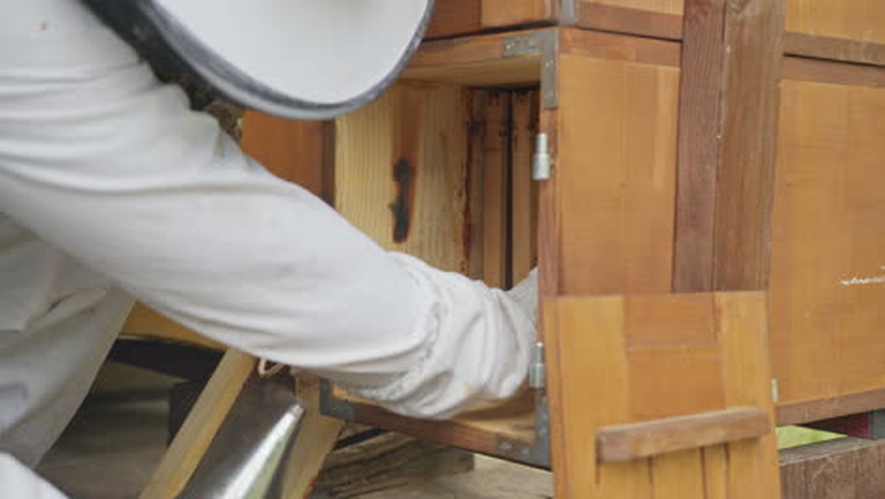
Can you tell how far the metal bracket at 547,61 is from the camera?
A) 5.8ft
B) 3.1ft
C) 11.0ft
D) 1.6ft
A) 5.8ft
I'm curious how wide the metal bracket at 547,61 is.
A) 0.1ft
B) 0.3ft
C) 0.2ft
C) 0.2ft
